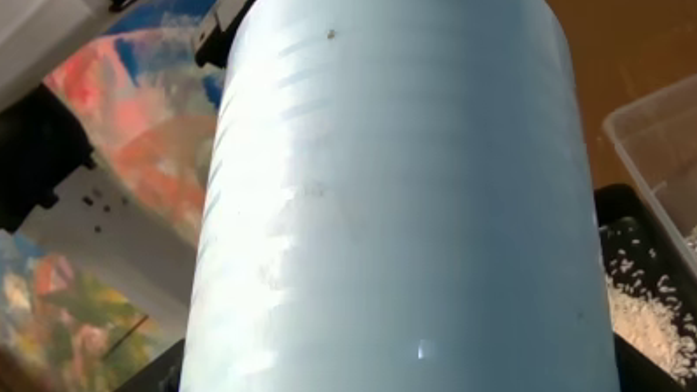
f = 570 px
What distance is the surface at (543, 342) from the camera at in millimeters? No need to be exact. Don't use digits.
sixty-nine millimetres
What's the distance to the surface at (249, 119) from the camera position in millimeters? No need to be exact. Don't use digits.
eighty-nine millimetres
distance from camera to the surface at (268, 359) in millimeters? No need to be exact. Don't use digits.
seventy millimetres
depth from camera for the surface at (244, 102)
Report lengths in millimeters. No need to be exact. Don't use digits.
ninety-two millimetres
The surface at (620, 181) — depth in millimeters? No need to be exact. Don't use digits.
six hundred forty-one millimetres
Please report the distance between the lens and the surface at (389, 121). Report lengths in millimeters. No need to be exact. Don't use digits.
seventy-seven millimetres
